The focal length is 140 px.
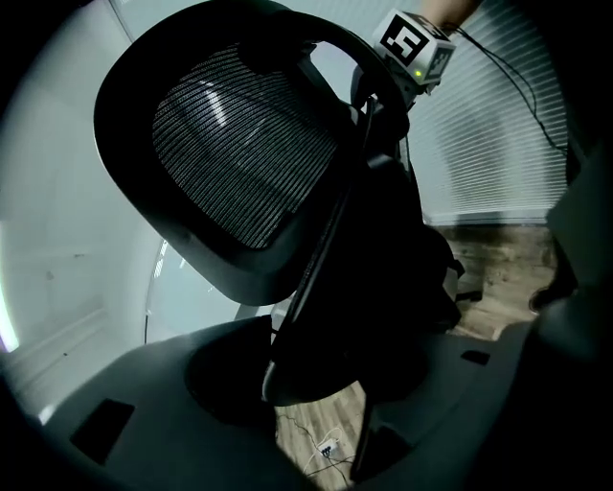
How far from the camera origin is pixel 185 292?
64.44 inches

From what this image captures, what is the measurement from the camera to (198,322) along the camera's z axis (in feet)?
5.448
